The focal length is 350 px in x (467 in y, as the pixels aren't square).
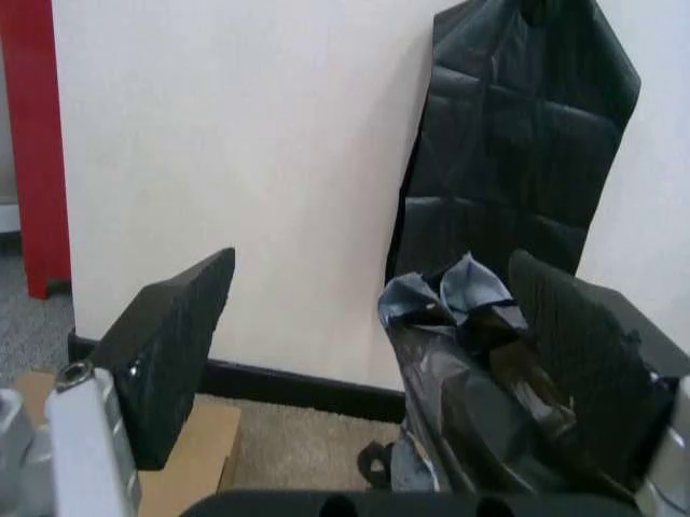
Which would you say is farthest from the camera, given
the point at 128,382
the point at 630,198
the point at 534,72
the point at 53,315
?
the point at 53,315

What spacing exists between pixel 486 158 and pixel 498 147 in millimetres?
18

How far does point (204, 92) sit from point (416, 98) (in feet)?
0.925

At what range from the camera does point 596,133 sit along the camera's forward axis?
47.0 centimetres

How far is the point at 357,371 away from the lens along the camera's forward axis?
605 mm

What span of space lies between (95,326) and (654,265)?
0.908 m

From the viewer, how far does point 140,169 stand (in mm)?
481

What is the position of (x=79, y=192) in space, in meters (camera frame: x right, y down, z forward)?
(-0.370, -0.071, 0.485)

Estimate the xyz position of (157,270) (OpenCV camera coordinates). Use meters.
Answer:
(-0.280, 0.012, 0.527)

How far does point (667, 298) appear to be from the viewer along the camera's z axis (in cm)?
59.3

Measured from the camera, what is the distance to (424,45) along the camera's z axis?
455 mm

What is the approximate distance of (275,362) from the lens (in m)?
0.590

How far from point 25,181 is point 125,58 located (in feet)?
1.279

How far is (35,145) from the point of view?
63.3 cm

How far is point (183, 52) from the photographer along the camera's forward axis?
1.445 ft

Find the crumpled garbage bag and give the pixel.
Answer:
(474,397)

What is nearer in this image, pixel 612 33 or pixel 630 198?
pixel 612 33

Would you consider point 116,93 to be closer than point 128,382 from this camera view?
No
